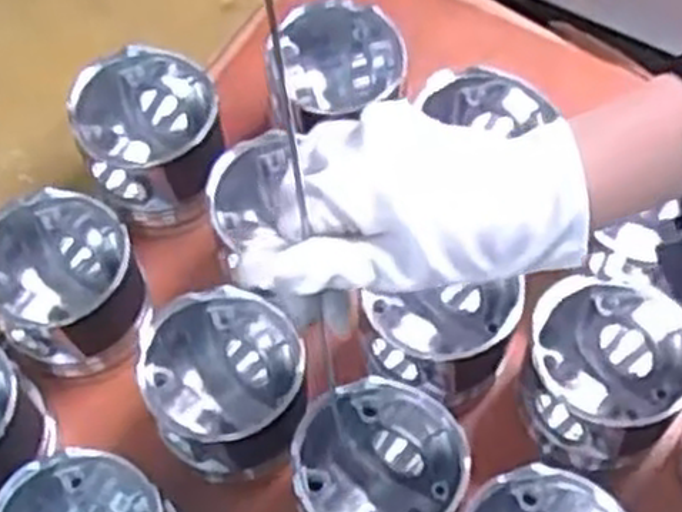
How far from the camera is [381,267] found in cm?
41.3

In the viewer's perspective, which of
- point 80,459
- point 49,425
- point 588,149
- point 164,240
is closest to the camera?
point 588,149

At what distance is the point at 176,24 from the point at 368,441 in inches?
15.80

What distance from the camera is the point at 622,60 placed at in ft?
2.555

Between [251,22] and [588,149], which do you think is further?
[251,22]

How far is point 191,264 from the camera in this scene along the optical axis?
0.708 m

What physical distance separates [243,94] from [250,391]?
10.11 inches

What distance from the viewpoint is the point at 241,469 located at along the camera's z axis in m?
0.589

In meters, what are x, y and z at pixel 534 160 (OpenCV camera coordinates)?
(0.081, -0.039, 0.436)

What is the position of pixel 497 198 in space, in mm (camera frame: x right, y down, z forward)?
(63, -22, 419)

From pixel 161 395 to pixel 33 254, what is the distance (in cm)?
14.7

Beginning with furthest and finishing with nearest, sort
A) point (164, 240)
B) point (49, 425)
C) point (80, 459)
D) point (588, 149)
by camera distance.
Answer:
point (164, 240) > point (49, 425) > point (80, 459) > point (588, 149)

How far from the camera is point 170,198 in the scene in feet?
2.195

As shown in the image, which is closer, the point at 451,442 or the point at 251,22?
the point at 451,442

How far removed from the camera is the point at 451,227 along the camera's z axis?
410mm

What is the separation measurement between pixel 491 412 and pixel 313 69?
0.890 ft

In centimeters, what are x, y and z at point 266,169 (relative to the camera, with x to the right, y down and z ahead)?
(-4.8, -5.4, 65.4)

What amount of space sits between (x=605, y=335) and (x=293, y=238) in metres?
0.266

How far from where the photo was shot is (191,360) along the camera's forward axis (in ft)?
2.029

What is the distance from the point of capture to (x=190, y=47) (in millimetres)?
818

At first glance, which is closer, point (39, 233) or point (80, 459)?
point (80, 459)

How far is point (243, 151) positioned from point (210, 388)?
0.148 metres

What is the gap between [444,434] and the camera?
1.810ft
